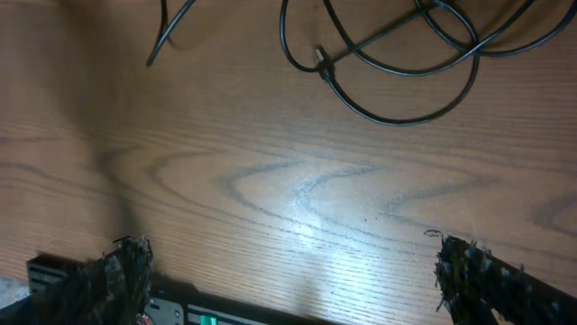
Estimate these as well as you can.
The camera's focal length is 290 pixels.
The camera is 32.1 centimetres above the table.
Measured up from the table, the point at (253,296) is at 0.0 centimetres.
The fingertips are 23.7 centimetres off the table.
